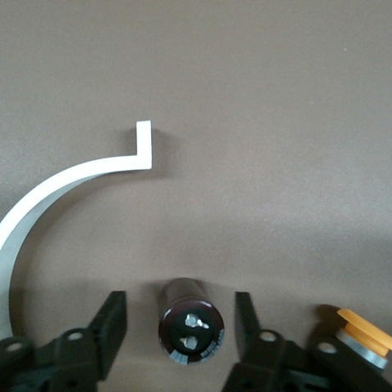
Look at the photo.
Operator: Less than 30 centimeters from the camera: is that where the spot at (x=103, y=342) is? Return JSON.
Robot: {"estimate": true}
